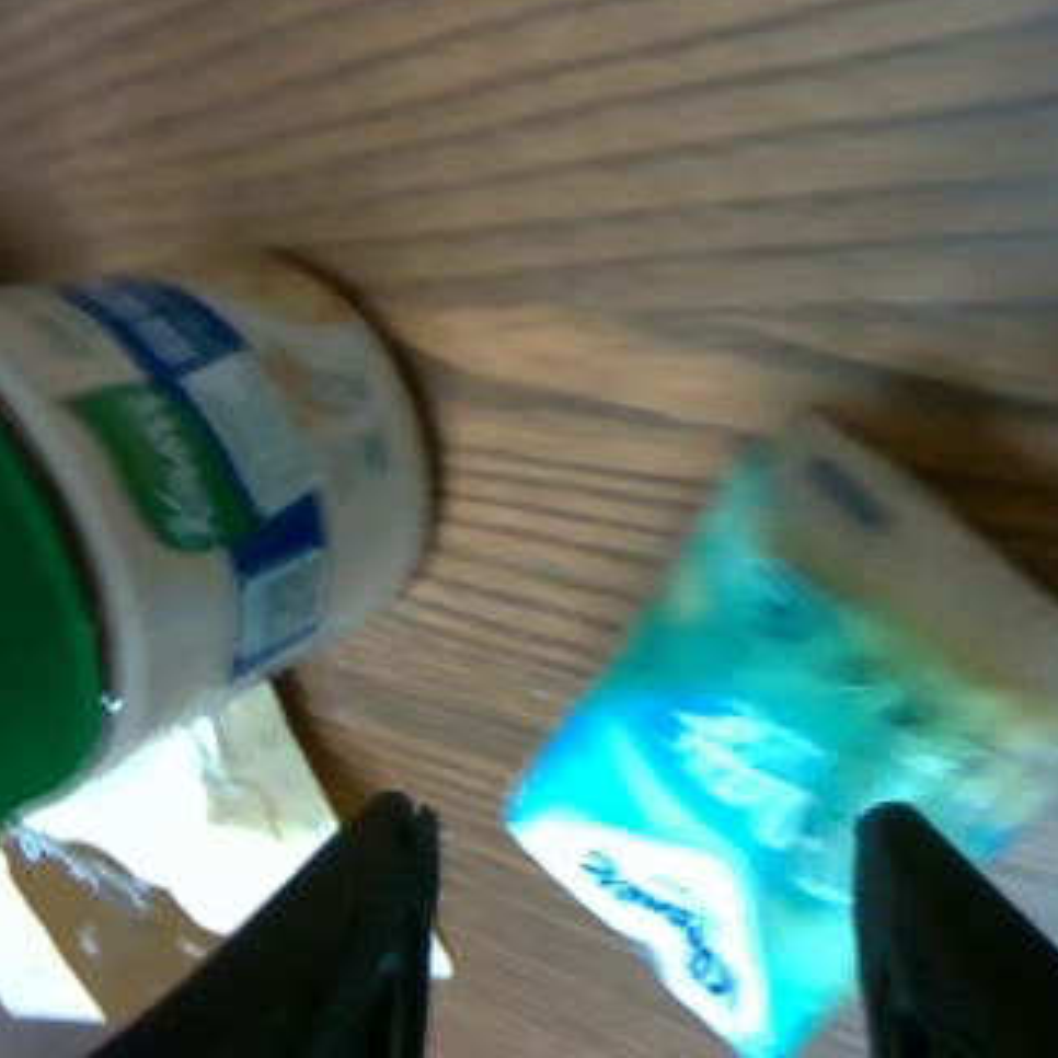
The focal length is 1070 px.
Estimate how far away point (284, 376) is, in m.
0.149
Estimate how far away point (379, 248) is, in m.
0.166
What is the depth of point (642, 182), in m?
0.140
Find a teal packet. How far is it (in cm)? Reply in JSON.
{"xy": [852, 675], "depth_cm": 11.3}
